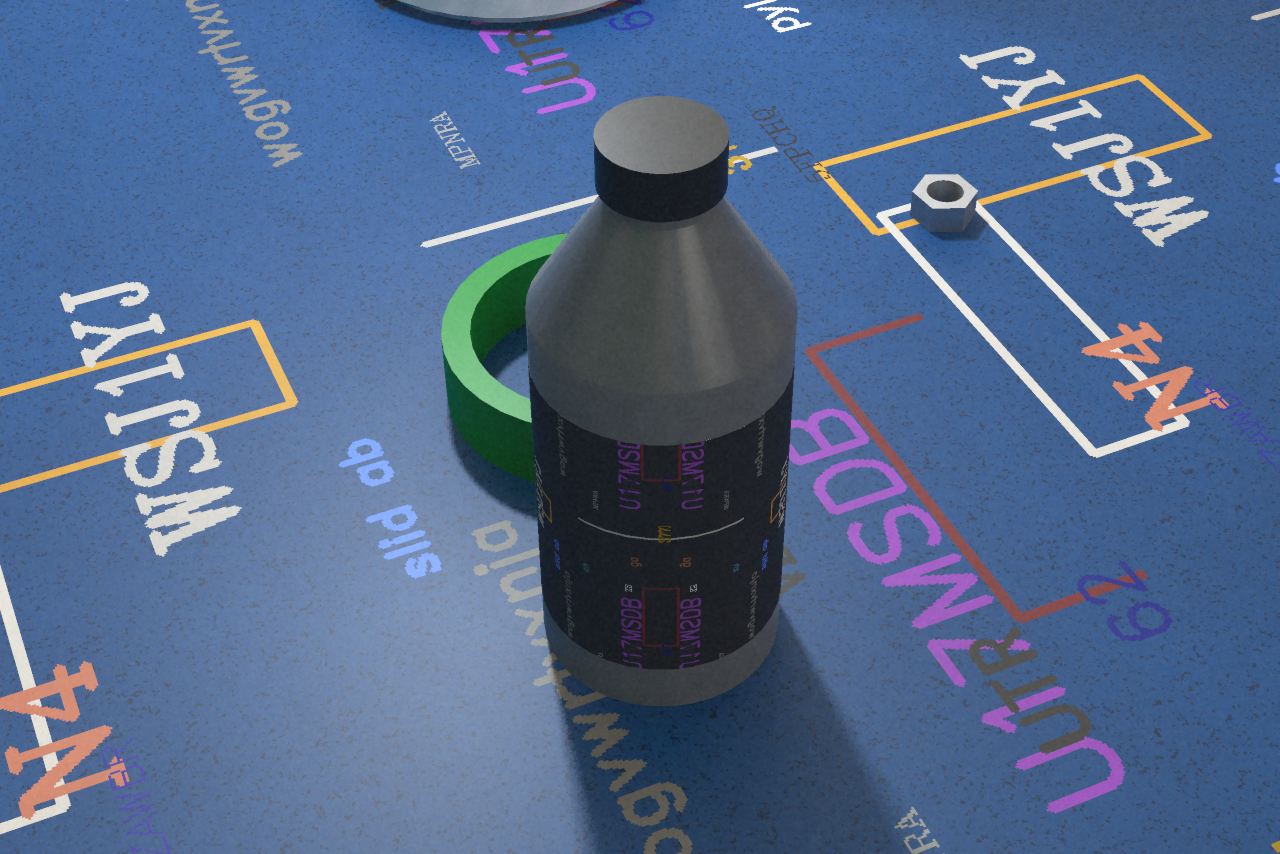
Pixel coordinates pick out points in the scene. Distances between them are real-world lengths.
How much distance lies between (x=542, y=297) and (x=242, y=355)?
0.194 metres

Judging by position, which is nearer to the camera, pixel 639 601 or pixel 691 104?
pixel 691 104

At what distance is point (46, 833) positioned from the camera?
0.495 meters

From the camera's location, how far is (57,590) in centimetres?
55.5

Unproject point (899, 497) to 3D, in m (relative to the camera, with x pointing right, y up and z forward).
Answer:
(0.076, -0.021, 0.580)

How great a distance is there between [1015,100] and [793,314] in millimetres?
297

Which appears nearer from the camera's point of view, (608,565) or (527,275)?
(608,565)

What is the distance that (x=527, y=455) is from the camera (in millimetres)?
579

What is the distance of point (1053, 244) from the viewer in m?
0.667

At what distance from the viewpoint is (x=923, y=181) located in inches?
26.61

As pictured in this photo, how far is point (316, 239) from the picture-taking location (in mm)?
671

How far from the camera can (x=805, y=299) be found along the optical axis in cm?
64.6

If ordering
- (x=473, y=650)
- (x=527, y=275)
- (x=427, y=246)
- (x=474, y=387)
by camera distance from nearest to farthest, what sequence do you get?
1. (x=473, y=650)
2. (x=474, y=387)
3. (x=527, y=275)
4. (x=427, y=246)

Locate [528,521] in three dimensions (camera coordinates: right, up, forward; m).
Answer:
(-0.032, -0.027, 0.573)

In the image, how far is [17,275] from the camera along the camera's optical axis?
658mm

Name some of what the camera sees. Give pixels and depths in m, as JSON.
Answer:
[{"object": "bottle", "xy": [661, 418], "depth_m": 0.453}]

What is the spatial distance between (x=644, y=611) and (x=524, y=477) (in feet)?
0.326

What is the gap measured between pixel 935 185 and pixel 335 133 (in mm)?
216
